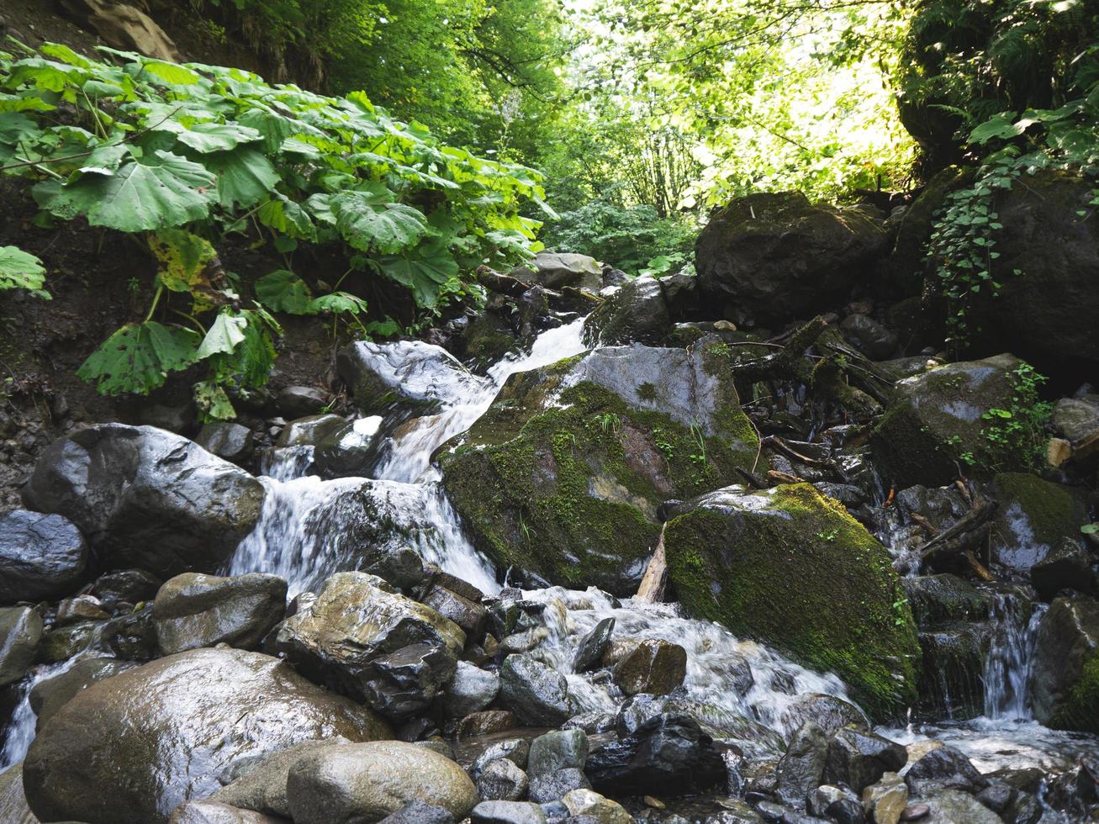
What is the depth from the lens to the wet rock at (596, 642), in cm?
355.3
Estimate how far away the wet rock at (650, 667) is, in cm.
334.6
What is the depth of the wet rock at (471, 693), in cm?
321.5
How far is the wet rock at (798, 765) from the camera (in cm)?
258.2
